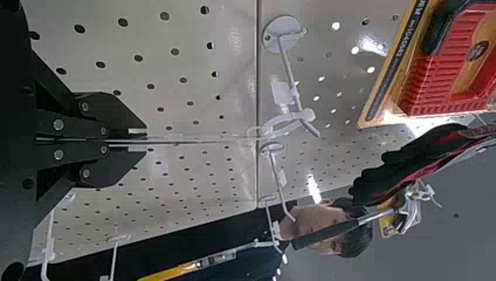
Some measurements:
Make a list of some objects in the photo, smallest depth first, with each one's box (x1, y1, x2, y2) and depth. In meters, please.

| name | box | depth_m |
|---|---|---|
| red plastic tool | [400, 0, 496, 116] | 0.151 |
| white metal pegboard hook | [262, 15, 321, 138] | 0.212 |
| black red glove | [349, 124, 496, 206] | 0.292 |
| white metal pegboard hook | [260, 142, 296, 222] | 0.352 |
| white metal pegboard hook | [101, 234, 131, 281] | 0.457 |
| black handled metal tool | [291, 200, 407, 251] | 0.479 |
| white metal pegboard hook | [412, 179, 443, 208] | 0.493 |
| white metal pegboard hook | [260, 196, 283, 254] | 0.496 |

